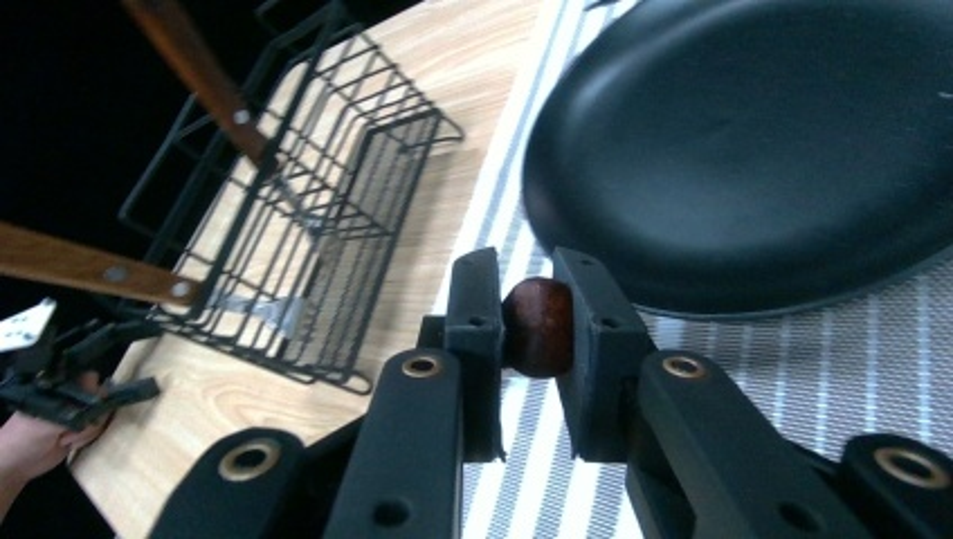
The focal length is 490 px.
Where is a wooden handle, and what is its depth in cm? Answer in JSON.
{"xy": [43, 259], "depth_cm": 17.1}
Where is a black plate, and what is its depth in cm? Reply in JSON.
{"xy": [740, 153], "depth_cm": 22.0}
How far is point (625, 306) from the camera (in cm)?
8.4
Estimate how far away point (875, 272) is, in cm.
15.4
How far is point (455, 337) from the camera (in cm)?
7.6
